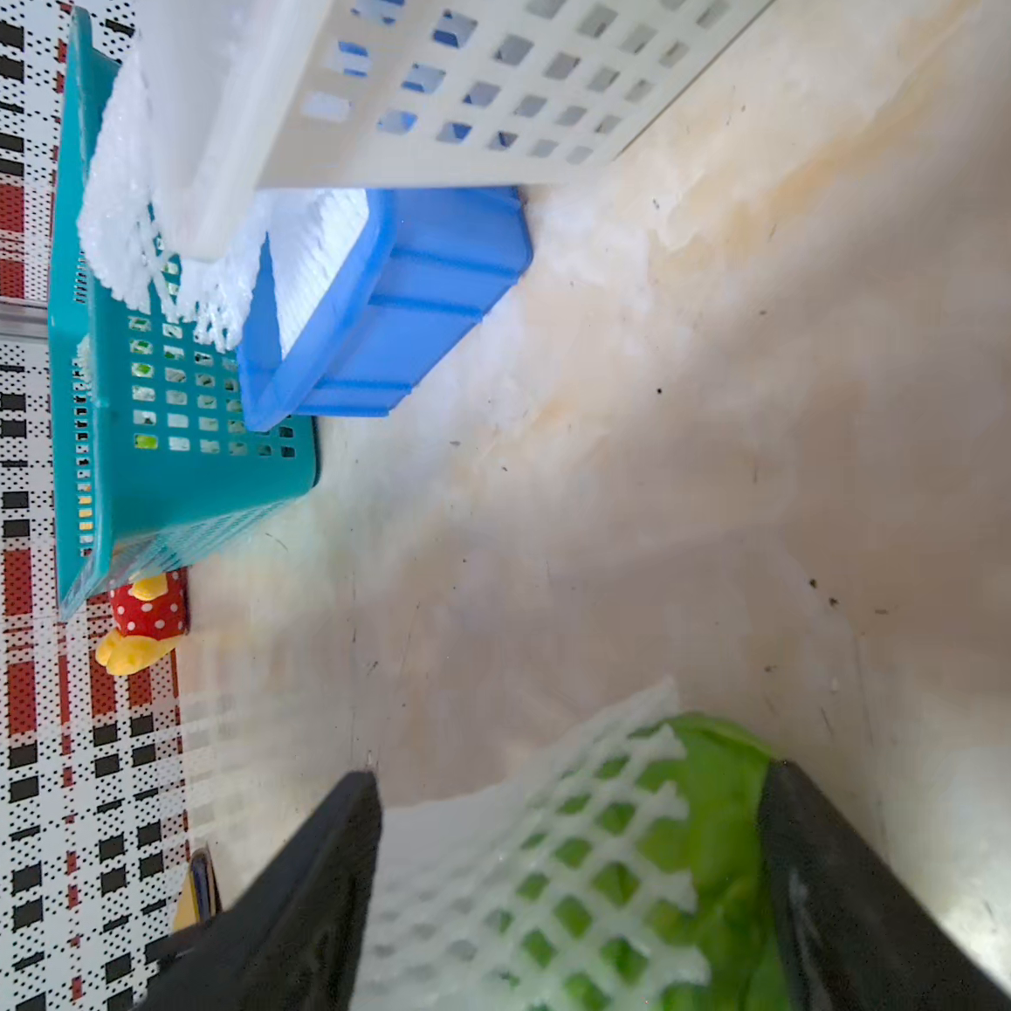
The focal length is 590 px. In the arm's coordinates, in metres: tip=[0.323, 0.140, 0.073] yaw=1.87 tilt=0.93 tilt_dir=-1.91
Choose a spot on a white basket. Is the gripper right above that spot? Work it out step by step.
White basket: at (285, 30)
Where the gripper would land: (768, 712)
Error right in the picture ≈ -0.012 m
Error up in the picture ≈ 0.105 m
Picture right, in the arm's axes = (cos(yaw), sin(yaw)) = (cos(1.87), sin(1.87)) = (-0.295, 0.956)
Picture up, in the arm's axes = (-sin(yaw), cos(yaw)) = (-0.956, -0.295)
Move = error right · picture right + error up · picture up = -0.012 · (-0.295, 0.956) + 0.105 · (-0.956, -0.295) = (-0.097, -0.042) m
Goal = tip + move = (0.323, 0.140) + (-0.097, -0.042) = (0.226, 0.098) m
Length of the move = √((-0.097)² + (-0.042)²) = 0.106 m
Lined up (within 0.02 m)? 0.106 ≥ 0.02, so no
